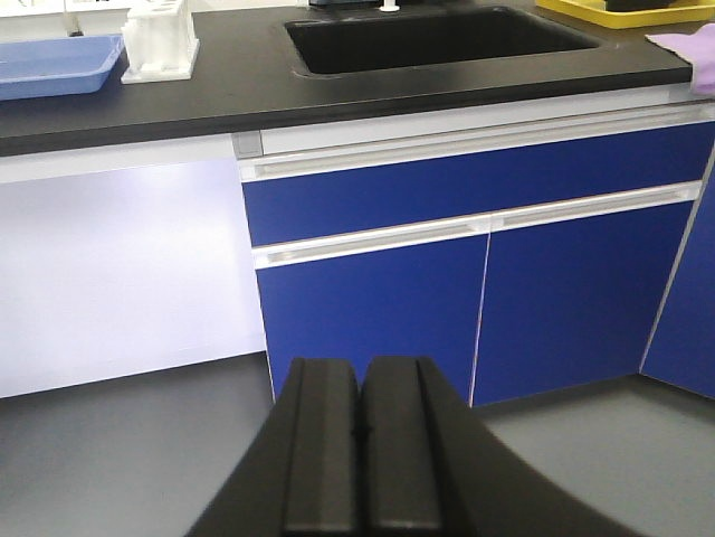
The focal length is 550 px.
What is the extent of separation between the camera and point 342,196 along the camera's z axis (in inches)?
32.55

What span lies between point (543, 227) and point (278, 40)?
0.597 meters

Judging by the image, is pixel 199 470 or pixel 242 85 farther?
pixel 199 470

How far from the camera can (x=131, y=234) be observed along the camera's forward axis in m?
1.168

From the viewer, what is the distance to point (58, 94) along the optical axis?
0.780 metres

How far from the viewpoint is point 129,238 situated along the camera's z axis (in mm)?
1172

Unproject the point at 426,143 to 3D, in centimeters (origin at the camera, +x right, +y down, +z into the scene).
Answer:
(9.7, -16.4, 81.4)

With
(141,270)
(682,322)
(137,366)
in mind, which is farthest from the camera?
(137,366)

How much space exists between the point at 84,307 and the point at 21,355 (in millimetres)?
191

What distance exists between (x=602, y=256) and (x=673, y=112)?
0.272 metres

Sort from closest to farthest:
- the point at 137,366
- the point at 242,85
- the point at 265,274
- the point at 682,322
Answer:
the point at 242,85
the point at 265,274
the point at 682,322
the point at 137,366

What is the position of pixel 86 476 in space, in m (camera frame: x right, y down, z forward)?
(-0.568, 0.459, 1.151)

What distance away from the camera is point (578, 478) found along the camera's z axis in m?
1.109

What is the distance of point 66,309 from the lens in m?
1.222

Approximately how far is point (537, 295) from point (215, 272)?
0.707 meters

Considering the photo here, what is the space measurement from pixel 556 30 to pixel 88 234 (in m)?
1.021

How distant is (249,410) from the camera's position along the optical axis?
1.281m

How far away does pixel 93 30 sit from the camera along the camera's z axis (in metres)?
1.099

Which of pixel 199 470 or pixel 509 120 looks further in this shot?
pixel 199 470

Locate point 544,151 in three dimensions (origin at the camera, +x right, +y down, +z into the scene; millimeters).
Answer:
(290, -162, 871)

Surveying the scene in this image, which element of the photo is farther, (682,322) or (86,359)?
(86,359)

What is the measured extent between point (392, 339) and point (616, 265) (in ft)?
1.452

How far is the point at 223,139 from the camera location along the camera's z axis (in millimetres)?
725
